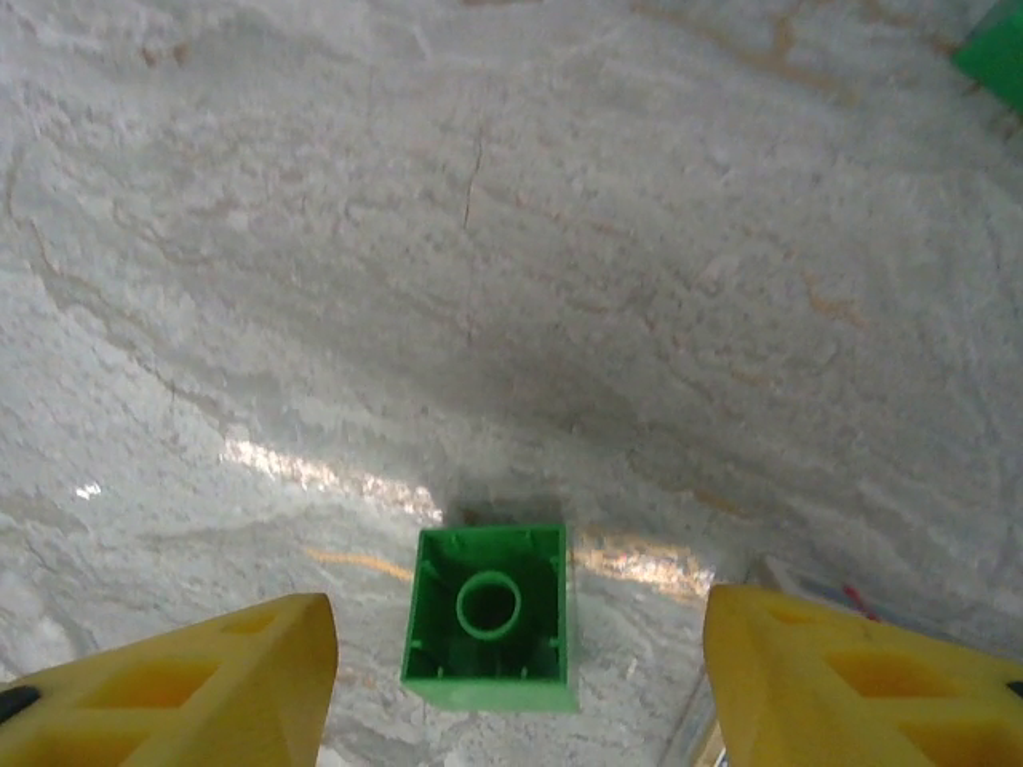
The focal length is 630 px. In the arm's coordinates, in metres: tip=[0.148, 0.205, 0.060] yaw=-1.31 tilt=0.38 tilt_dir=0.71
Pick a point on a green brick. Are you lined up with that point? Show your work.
Green brick: pixel (488, 615)
Going straight down, the gripper lands at: (549, 538)
Offset right in the picture ≈ -0.014 m
Offset up in the picture ≈ -0.019 m
Picture right, in the arm's axes = (cos(yaw), sin(yaw)) = (cos(-1.31), sin(-1.31)) = (0.258, -0.966)
Picture up, in the arm's axes = (-sin(yaw), cos(yaw)) = (0.966, 0.258)
Move = offset right × picture right + offset up × picture up = -0.014 × (0.258, -0.966) + (-0.019) × (0.966, 0.258) = (-0.022, 0.009) m
Target = tip + move = (0.148, 0.205) + (-0.022, 0.009) = (0.126, 0.214) m
Length of the move = √((-0.022)² + 0.009²) = 0.024 m
Lined up (within 0.02 m)? 0.024 ≥ 0.02, so no
